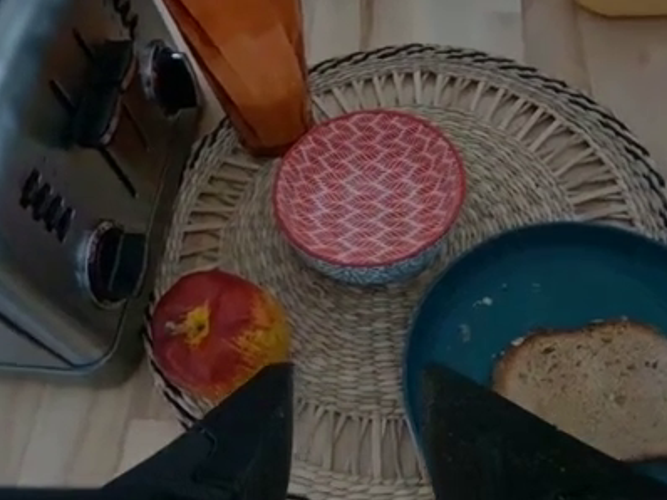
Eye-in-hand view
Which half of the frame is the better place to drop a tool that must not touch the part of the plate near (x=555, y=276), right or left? left
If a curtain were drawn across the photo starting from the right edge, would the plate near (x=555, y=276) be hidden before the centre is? yes
